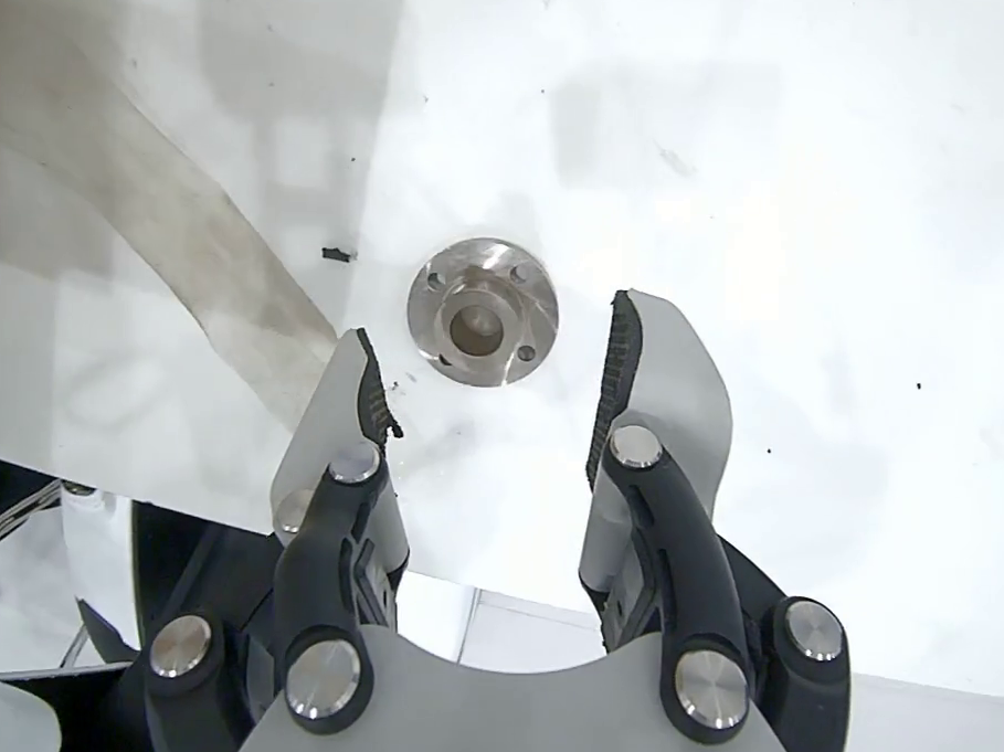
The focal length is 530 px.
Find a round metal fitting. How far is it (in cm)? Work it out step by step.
Location: (481, 311)
Endpoints: (450, 246), (516, 379)
Size in the image = sqrt((516 - 450)^2 + (379 - 246)^2) = 148 px
Real size ≈ 5.5 cm
Distance from the camera = focal length * real size / size in the image = 530 * 5.5 / 148 = 19.7 cm
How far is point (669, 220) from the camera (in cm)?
18.4
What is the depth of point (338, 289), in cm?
20.4
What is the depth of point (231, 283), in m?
0.21
